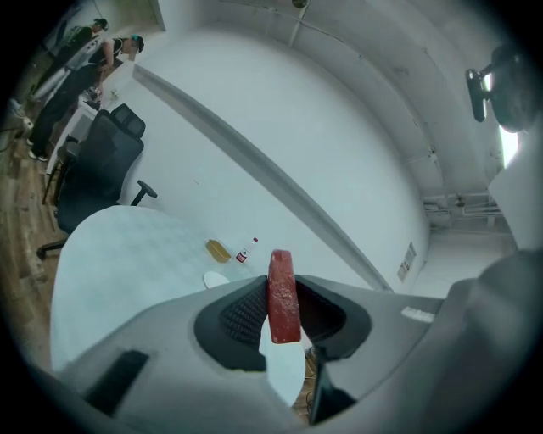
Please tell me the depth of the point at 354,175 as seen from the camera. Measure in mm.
Roughly 1106 mm.
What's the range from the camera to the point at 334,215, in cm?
Approximately 105.5 cm.
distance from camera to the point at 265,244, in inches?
Maybe 42.9 in.
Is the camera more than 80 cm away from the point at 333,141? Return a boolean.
True
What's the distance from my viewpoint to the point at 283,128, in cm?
Roughly 93.8 cm from the viewpoint.
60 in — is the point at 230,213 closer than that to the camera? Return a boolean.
True
